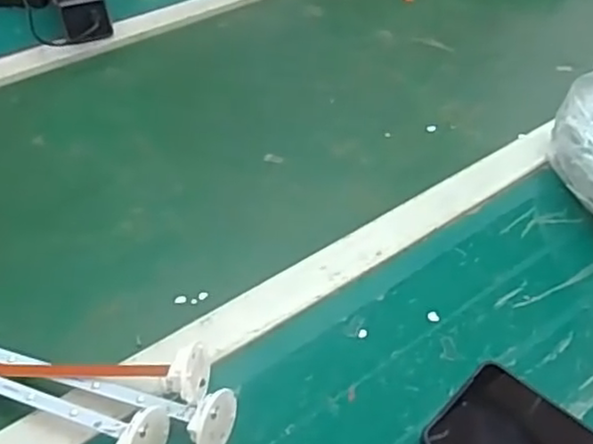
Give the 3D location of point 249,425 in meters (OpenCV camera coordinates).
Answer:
(-0.028, 0.125, 0.418)

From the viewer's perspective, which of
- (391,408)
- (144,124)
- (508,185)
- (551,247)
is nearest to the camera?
(391,408)

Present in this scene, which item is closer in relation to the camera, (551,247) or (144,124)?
(551,247)

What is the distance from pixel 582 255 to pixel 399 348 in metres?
0.174

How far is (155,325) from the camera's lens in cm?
48.7

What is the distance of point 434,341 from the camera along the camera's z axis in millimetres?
457

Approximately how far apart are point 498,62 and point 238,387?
1.612ft

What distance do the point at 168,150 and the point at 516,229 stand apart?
32.5 centimetres

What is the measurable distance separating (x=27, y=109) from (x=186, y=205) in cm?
22.3

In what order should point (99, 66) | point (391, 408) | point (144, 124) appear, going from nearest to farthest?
1. point (391, 408)
2. point (144, 124)
3. point (99, 66)

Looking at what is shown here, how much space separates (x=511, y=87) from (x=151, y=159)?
37.7cm

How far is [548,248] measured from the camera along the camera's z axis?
514 millimetres

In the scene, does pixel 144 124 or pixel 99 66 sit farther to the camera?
pixel 99 66

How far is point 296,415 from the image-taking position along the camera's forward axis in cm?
42.0

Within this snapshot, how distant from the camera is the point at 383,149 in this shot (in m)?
0.626

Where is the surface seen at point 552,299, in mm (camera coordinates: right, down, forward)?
(187, 56, 480)

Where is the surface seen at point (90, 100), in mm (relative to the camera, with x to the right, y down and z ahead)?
(-208, -125, 700)

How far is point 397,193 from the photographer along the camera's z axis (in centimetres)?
57.5

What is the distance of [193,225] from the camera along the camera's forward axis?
1.860 ft

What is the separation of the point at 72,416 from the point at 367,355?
18.7 cm

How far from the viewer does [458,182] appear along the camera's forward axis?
581 mm

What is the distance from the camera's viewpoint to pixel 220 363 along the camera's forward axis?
0.452 m
